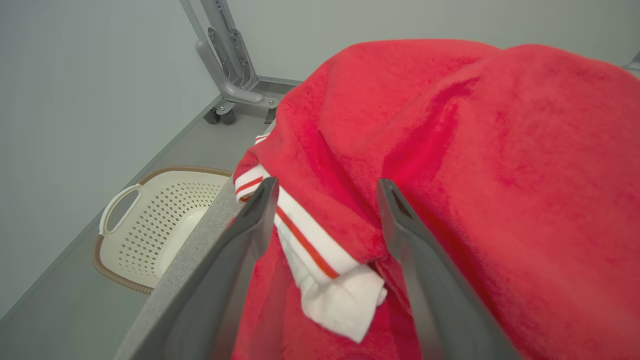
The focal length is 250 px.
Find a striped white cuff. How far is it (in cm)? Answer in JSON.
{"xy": [320, 260], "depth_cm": 10.2}
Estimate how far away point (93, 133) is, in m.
0.52
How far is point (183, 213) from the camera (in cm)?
60.6
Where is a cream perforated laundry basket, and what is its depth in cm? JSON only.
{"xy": [149, 225], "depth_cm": 53.7}
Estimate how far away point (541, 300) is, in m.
0.07
